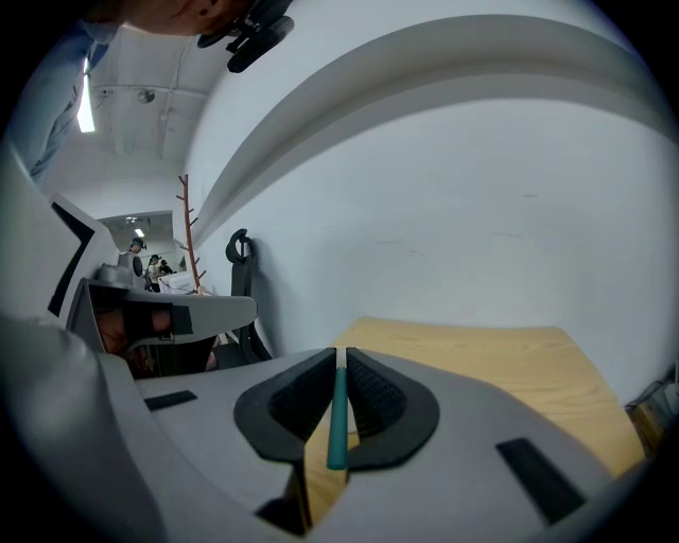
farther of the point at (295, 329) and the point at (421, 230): The point at (295, 329).
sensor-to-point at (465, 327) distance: 0.364 meters.
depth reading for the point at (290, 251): 0.697 meters.
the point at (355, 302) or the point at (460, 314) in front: The point at (460, 314).
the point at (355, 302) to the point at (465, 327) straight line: 0.349 meters.
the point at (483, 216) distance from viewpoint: 0.298 meters.
